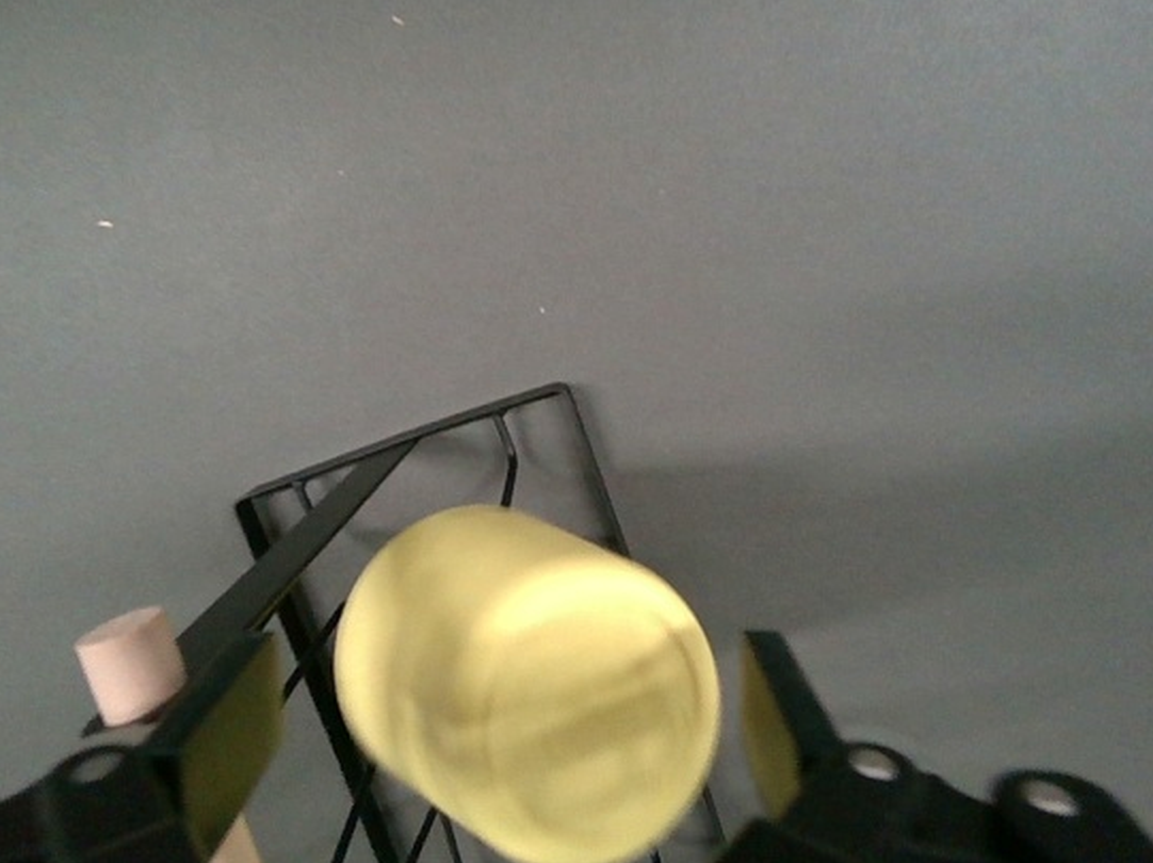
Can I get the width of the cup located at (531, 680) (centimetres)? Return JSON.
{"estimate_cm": 5.5}

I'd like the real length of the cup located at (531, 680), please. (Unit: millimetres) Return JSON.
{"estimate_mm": 80}

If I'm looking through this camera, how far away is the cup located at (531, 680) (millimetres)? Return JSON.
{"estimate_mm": 138}

